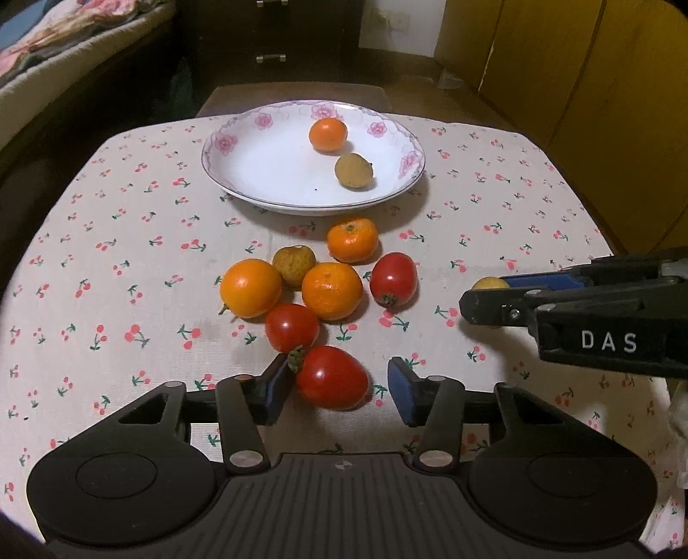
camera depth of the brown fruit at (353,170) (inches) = 9.3
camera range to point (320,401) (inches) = 5.6
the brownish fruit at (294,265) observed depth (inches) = 7.3
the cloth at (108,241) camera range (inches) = 8.0
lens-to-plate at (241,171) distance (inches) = 9.8
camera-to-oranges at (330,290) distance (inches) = 6.8
